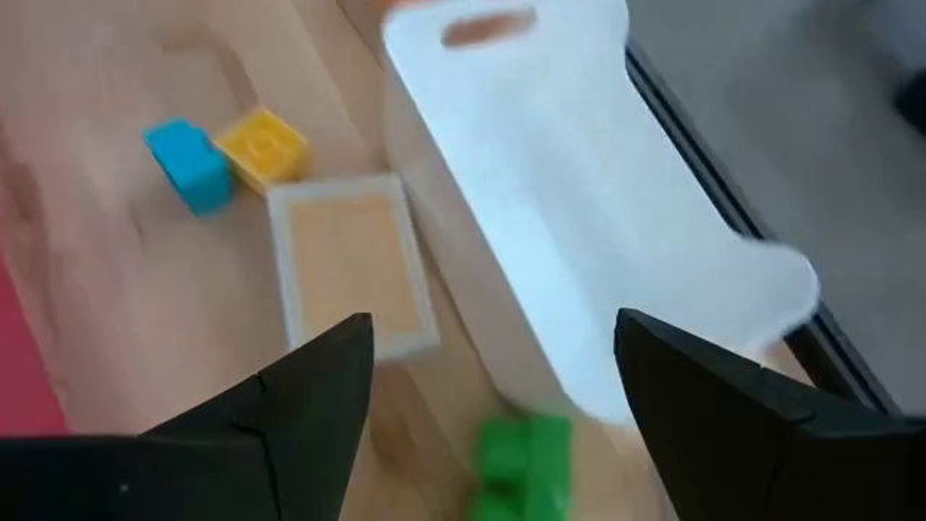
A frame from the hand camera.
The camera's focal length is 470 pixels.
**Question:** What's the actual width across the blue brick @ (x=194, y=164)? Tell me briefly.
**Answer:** Close to 0.024 m.

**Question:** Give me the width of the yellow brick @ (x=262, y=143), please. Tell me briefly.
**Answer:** Roughly 0.035 m.

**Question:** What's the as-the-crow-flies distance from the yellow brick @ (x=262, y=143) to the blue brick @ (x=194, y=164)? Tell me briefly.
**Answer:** Roughly 0.034 m in a straight line.

